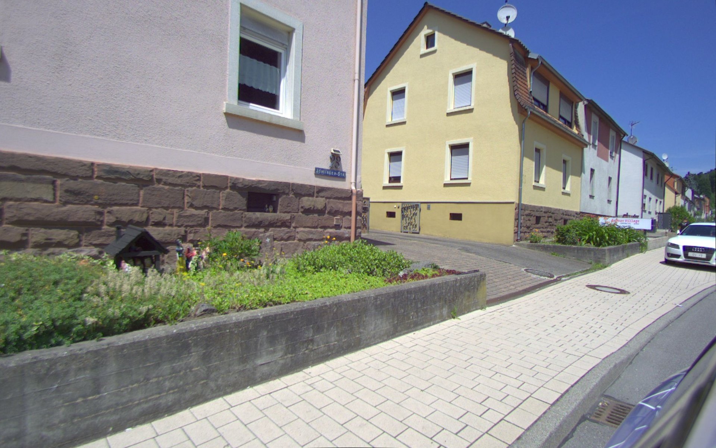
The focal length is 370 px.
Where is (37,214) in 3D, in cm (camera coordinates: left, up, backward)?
(352, 6, -412)

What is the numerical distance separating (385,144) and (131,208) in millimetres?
14232

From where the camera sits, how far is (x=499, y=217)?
13712 millimetres

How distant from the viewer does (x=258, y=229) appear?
6.06 meters

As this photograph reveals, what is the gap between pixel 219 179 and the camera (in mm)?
5577

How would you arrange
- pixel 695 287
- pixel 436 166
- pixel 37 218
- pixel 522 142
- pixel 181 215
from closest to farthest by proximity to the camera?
pixel 37 218
pixel 181 215
pixel 695 287
pixel 522 142
pixel 436 166

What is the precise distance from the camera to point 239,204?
5825 millimetres

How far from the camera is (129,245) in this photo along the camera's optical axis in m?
4.01

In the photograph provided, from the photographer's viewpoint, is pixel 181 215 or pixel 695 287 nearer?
pixel 181 215

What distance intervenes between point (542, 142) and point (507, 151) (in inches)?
94.8

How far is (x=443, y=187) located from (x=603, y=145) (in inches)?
493

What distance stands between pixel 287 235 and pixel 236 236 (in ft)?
3.52

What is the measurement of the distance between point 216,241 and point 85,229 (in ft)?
4.85

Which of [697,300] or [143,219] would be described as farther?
[697,300]

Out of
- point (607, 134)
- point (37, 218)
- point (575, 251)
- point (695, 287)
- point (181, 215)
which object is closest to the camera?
point (37, 218)

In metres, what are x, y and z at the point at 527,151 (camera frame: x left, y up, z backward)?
(-6.54, 2.46, -13.89)

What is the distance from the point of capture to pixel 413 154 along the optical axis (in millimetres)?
16697

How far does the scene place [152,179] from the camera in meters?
4.94

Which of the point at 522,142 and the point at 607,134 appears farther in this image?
the point at 607,134

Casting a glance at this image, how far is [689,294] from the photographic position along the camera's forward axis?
768 centimetres

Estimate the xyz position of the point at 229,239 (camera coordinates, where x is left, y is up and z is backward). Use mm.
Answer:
(1611, -251, -4843)

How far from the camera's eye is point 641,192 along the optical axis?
32289mm

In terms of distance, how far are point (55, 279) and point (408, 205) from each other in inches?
590
